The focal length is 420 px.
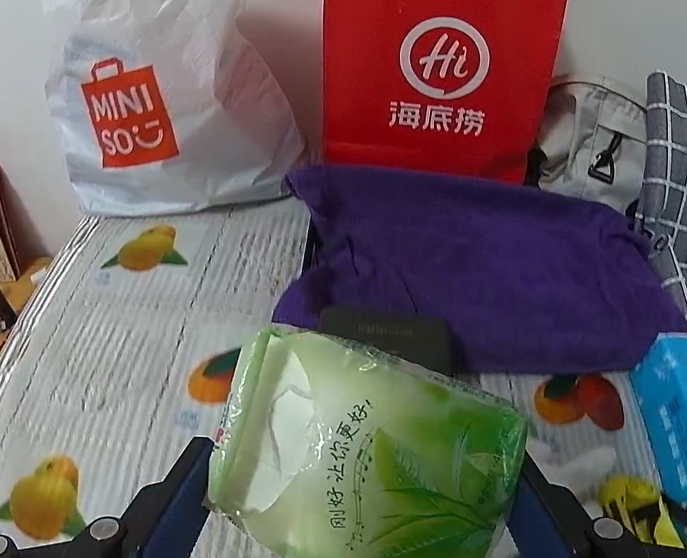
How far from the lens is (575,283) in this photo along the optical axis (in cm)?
35.5

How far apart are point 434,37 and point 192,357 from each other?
1.135 feet

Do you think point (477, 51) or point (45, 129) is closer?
point (477, 51)

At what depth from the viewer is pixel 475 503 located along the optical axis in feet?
0.27

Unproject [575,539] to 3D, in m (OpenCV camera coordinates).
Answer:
(0.045, 0.048, 0.059)

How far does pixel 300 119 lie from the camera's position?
0.48 meters

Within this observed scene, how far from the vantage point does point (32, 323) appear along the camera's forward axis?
11.90 inches

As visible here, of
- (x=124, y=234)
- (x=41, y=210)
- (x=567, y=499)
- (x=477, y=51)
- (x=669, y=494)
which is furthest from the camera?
(x=41, y=210)

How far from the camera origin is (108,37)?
0.25 meters

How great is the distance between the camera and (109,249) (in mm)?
367

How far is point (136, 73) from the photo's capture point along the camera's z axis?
0.27 meters

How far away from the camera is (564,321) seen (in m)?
0.32

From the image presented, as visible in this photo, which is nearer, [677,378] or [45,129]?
[677,378]

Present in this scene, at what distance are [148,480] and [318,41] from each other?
470 millimetres

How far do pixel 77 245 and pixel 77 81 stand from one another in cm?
17.4

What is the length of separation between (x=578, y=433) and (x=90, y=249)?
1.525 feet

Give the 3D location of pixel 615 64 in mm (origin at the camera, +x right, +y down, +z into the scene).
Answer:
(364, -311, 430)

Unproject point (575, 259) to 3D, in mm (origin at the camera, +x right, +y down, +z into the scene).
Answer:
(228, -25, 370)

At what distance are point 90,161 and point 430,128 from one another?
340mm

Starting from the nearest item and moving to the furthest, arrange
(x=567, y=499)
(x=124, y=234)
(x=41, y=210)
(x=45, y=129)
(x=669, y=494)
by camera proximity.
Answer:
(x=567, y=499), (x=669, y=494), (x=124, y=234), (x=45, y=129), (x=41, y=210)

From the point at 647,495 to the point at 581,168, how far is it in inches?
14.26

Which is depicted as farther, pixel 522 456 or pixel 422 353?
pixel 422 353

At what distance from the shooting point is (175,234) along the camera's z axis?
1.253ft
